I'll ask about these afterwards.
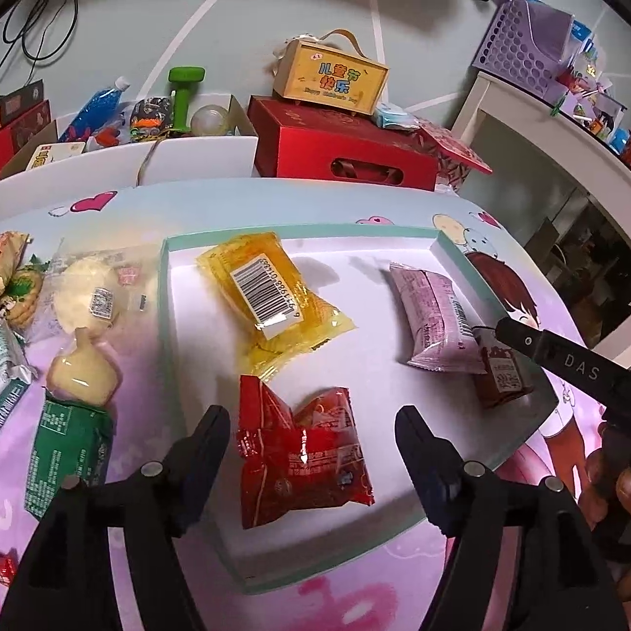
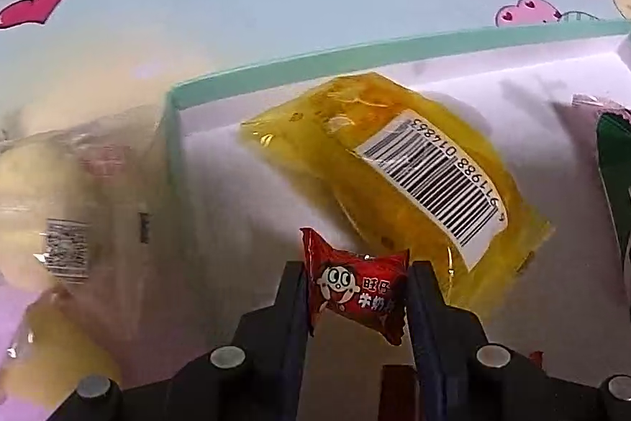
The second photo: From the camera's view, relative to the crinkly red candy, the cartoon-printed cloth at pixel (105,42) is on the left.
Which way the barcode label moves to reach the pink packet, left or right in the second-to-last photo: right.
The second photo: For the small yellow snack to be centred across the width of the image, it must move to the left.
